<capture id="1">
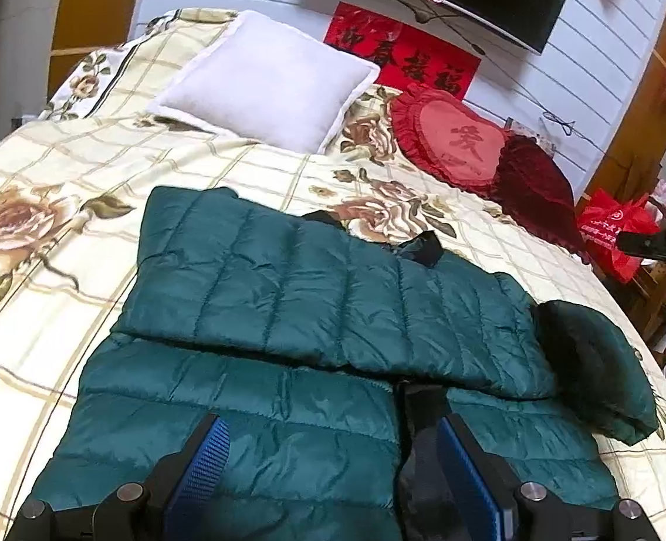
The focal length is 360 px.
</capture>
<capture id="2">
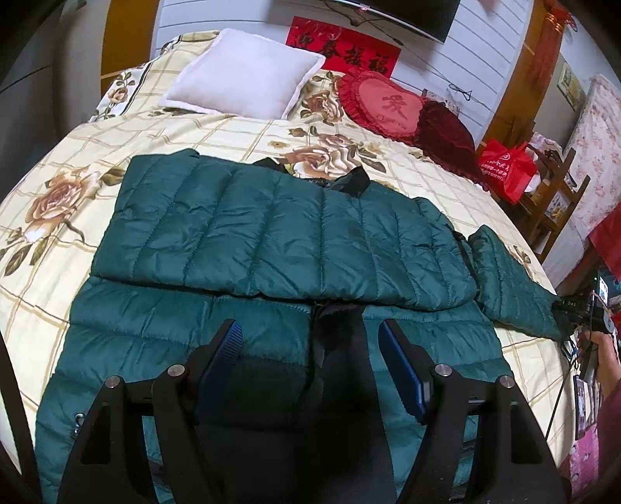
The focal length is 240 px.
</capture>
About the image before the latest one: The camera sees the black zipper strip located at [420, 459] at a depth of 19.9 cm.
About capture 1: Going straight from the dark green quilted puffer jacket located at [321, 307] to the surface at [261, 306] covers 4.3 cm.
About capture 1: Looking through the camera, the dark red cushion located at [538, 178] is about 111.7 cm away.
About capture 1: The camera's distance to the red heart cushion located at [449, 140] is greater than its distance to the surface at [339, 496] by 86.5 cm.
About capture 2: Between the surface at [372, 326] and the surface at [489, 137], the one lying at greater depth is the surface at [489, 137].
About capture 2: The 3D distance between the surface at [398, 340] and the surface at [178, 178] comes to 24.3 cm.
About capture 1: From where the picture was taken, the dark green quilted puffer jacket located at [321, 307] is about 26.0 cm away.
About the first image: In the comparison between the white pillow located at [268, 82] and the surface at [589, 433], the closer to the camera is the surface at [589, 433].
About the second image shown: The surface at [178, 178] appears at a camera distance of 21.1 cm.
